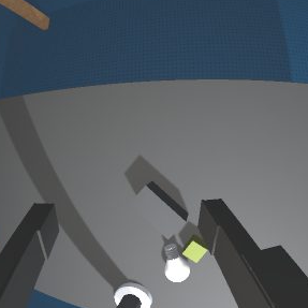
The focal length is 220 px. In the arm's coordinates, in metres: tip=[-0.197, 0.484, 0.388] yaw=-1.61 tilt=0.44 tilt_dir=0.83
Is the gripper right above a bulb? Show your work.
Bulb: at (175, 264)
Spot straight below the gripper: (180, 170)
Gap right in the image ≈ -0.001 m
Gap up in the image ≈ -0.183 m
Image right, in the arm's axes = (cos(yaw), sin(yaw)) = (cos(-1.61), sin(-1.61)) = (-0.039, -0.999)
Image up, in the arm's axes = (-sin(yaw), cos(yaw)) = (0.999, -0.039)
Move = gap right × image right + gap up × image up = -0.001 × (-0.039, -0.999) + (-0.183) × (0.999, -0.039) = (-0.183, 0.008) m
Target = tip + move = (-0.197, 0.484) + (-0.183, 0.008) = (-0.380, 0.492) m
Length of the move = √((-0.183)² + 0.008²) = 0.183 m
Lined up (within 0.02 m)? 0.183 ≥ 0.02, so no
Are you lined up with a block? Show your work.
Block: at (159, 209)
Spot straight below the gripper: (180, 170)
Gap right in the image ≈ -0.031 m
Gap up in the image ≈ -0.066 m
Image right, in the arm's axes = (cos(yaw), sin(yaw)) = (cos(-1.61), sin(-1.61)) = (-0.039, -0.999)
Image up, in the arm's axes = (-sin(yaw), cos(yaw)) = (0.999, -0.039)
Move = gap right × image right + gap up × image up = -0.031 × (-0.039, -0.999) + (-0.066) × (0.999, -0.039) = (-0.065, 0.034) m
Target = tip + move = (-0.197, 0.484) + (-0.065, 0.034) = (-0.262, 0.518) m
Length of the move = √((-0.065)² + 0.034²) = 0.073 m
Lined up (within 0.02 m)? 0.073 ≥ 0.02, so no
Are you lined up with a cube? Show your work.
Cube: at (194, 248)
Spot straight below the gripper: (180, 170)
Gap right in the image ≈ 0.034 m
Gap up in the image ≈ -0.149 m
Image right, in the arm's axes = (cos(yaw), sin(yaw)) = (cos(-1.61), sin(-1.61)) = (-0.039, -0.999)
Image up, in the arm's axes = (-sin(yaw), cos(yaw)) = (0.999, -0.039)
Move = gap right × image right + gap up × image up = 0.034 × (-0.039, -0.999) + (-0.149) × (0.999, -0.039) = (-0.150, -0.028) m
Target = tip + move = (-0.197, 0.484) + (-0.150, -0.028) = (-0.347, 0.456) m
Length of the move = √((-0.150)² + (-0.028)²) = 0.153 m
Lined up (within 0.02 m)? 0.153 ≥ 0.02, so no
